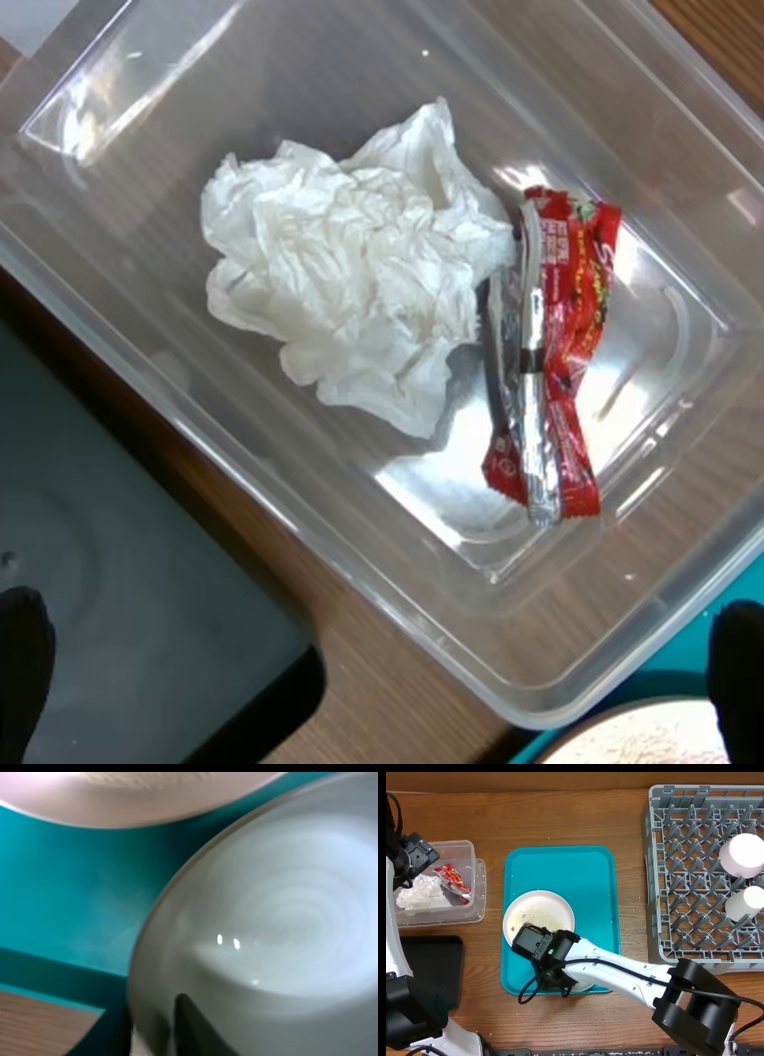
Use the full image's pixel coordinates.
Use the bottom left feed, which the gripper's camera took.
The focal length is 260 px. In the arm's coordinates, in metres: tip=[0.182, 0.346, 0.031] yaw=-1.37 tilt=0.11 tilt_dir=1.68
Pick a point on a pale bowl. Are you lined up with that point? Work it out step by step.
Pale bowl: at (280, 922)
Going straight down, the gripper lands at: (160, 954)
Offset right in the picture ≈ 0.050 m
Offset up in the picture ≈ 0.025 m
Picture right, in the arm's axes = (cos(yaw), sin(yaw)) = (cos(-1.37), sin(-1.37)) = (0.199, -0.980)
Picture up, in the arm's axes = (-sin(yaw), cos(yaw)) = (0.980, 0.199)
Move = offset right * picture right + offset up * picture up = 0.050 * (0.199, -0.980) + 0.025 * (0.980, 0.199) = (0.034, -0.044) m
Goal = tip + move = (0.182, 0.346) + (0.034, -0.044) = (0.216, 0.302) m
Distance to move = sqrt(0.034^2 + (-0.044)^2) = 0.056 m
Lined up (within 0.02 m)? 0.056 >= 0.02, so no
